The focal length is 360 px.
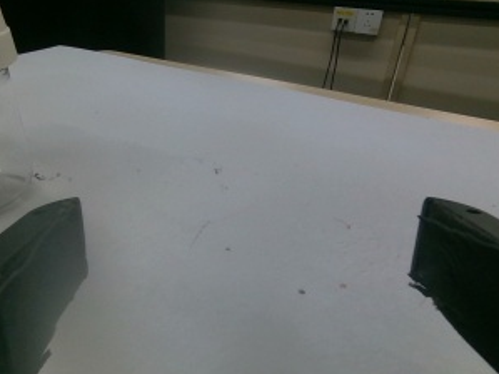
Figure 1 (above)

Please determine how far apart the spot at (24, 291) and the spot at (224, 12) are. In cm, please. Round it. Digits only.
165
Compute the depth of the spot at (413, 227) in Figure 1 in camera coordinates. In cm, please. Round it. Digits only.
24
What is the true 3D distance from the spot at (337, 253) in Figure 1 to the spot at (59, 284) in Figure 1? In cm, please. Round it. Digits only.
17
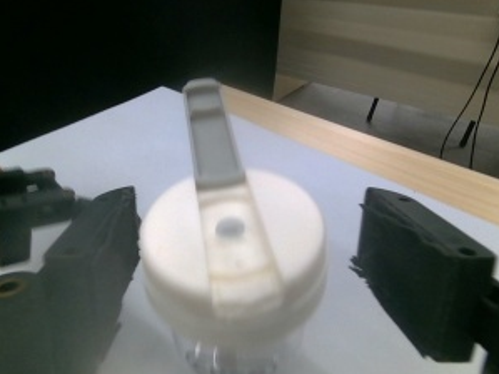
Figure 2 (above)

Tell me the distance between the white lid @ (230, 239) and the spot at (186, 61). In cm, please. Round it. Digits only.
98
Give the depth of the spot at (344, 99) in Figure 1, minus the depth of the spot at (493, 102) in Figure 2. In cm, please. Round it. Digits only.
-77
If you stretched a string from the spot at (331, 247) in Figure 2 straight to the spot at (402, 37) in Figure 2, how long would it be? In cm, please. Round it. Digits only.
126
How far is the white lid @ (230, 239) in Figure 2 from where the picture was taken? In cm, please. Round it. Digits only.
14
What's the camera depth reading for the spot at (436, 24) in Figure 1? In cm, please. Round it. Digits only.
132
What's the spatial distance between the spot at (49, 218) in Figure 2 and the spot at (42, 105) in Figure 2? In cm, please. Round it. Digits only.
65
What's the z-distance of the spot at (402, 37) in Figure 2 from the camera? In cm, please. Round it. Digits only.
131
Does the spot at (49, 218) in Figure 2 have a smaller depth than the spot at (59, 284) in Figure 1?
no
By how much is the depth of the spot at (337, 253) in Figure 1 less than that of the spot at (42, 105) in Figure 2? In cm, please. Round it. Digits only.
52
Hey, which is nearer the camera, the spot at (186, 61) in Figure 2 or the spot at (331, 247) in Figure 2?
spot at (331, 247) in Figure 2
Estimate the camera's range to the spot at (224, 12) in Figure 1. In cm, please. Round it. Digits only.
152
